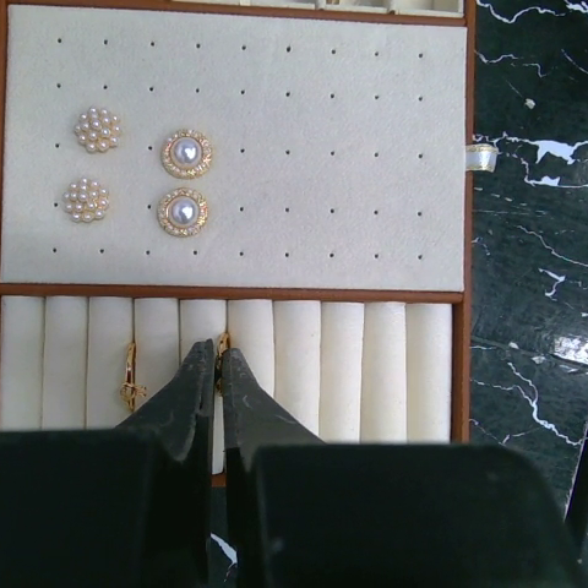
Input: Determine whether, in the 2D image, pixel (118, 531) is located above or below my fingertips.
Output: Below
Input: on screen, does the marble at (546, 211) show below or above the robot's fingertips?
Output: Above
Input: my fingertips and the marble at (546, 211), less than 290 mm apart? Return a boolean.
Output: True
